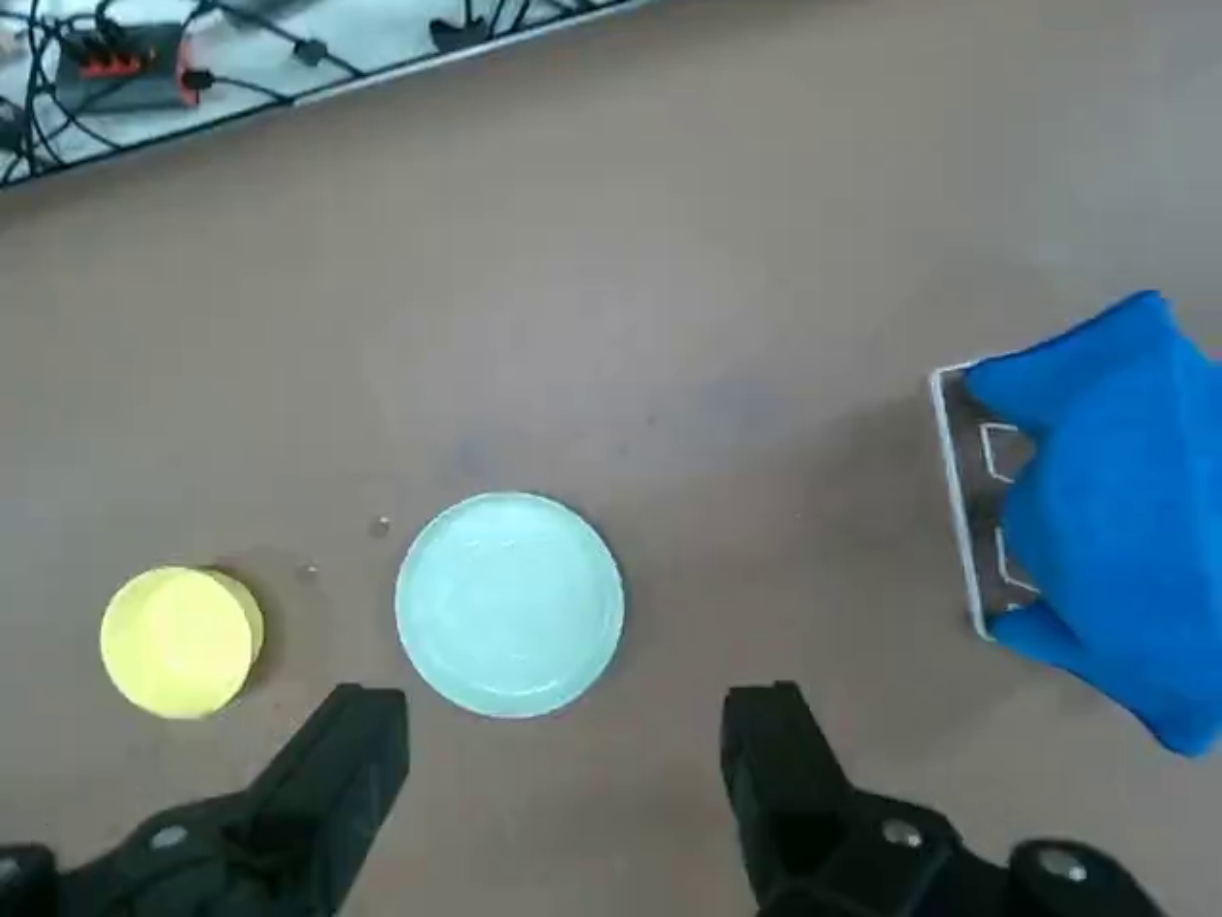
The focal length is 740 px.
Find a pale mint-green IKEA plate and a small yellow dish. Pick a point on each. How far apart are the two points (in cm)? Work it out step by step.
Pale mint-green IKEA plate: at (510, 604), depth ~ 61.1 cm
Small yellow dish: at (182, 640), depth ~ 61.1 cm
Gap in the image plane ~ 27.7 cm
Depth gap = 61.1 - 61.1 = 0.0 cm
Total distance = sqrt(gap in the image plane**2 + depth gap**2) = sqrt(27.7**2 + 0.0**2) = 27.7 cm
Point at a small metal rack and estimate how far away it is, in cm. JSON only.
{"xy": [959, 505], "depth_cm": 60.4}
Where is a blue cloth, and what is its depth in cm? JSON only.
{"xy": [1127, 518], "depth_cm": 44.6}
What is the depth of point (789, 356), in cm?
59.8
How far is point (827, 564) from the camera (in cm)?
61.0
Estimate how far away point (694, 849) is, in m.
0.63
